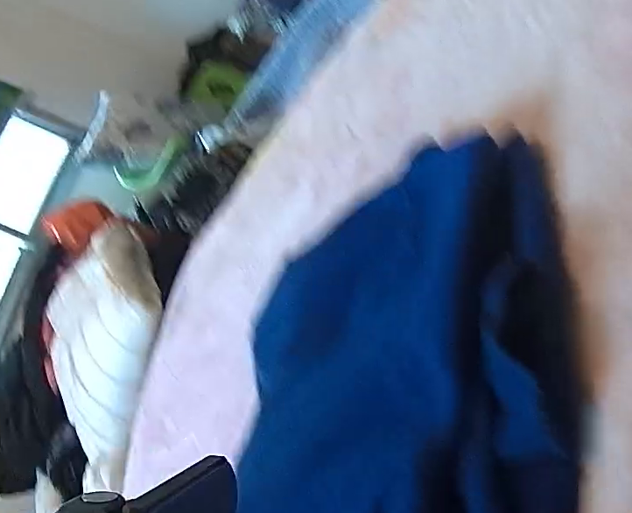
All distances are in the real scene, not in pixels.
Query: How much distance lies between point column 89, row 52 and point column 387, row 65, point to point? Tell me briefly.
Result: About 9 feet.
